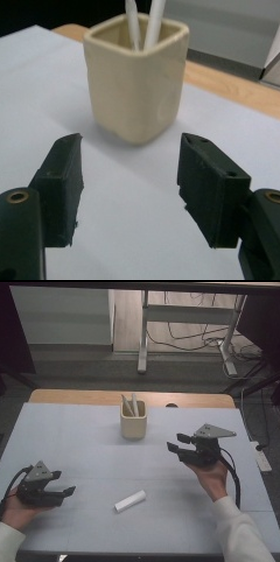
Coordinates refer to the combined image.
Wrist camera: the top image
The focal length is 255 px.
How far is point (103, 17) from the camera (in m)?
1.443
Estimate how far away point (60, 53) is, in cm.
46.6
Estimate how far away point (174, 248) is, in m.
0.193
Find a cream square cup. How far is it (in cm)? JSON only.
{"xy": [135, 78], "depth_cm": 21.2}
